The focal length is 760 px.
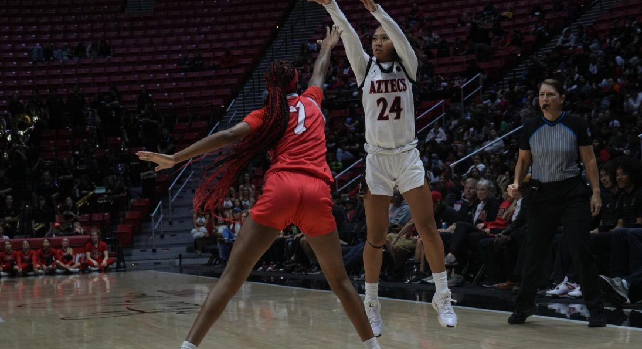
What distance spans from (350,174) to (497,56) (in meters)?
5.23

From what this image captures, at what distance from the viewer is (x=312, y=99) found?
13.6 ft

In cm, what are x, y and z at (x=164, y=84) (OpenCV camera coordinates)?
(-455, -260, 2222)

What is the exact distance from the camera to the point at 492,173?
11.4 m

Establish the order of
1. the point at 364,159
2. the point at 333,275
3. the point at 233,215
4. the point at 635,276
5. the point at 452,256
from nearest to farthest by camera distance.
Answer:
the point at 333,275 < the point at 364,159 < the point at 635,276 < the point at 452,256 < the point at 233,215

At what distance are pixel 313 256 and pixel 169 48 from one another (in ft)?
45.0

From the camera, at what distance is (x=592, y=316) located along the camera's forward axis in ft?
17.8

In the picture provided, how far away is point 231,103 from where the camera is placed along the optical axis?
21.2m

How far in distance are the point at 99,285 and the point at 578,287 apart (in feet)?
24.1

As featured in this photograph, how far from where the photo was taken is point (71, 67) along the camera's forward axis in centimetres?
2302

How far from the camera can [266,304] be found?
7955 mm

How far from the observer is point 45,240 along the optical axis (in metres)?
15.3

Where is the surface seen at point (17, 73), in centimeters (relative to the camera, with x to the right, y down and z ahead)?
(-894, -297, 2256)

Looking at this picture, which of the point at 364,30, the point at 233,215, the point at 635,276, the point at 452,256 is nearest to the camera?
the point at 635,276

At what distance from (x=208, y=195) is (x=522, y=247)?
4636mm

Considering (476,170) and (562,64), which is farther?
(562,64)

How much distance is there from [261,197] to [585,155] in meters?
2.75

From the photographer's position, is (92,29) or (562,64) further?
(92,29)

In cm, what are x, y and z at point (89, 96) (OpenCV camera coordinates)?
(-661, -223, 2187)

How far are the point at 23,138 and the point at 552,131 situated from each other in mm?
16146

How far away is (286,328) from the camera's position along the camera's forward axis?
5957mm

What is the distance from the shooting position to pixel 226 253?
49.2 feet

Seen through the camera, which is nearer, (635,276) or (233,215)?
(635,276)
